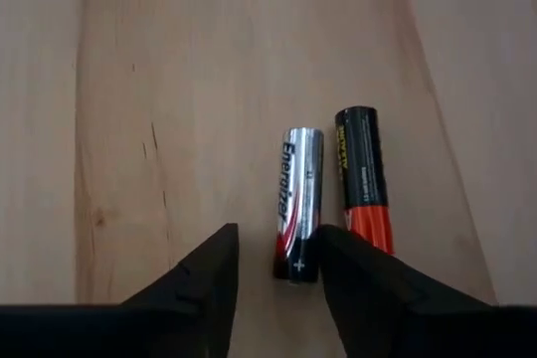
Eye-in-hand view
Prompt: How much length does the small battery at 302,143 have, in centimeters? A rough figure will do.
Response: That's around 5 centimeters.

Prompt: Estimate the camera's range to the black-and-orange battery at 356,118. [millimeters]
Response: The camera is 105 millimeters from the black-and-orange battery at 356,118.

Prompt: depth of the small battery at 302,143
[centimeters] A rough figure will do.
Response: The depth is 10 centimeters.

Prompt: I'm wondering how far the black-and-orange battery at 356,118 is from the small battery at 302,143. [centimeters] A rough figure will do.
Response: Looks like 2 centimeters.

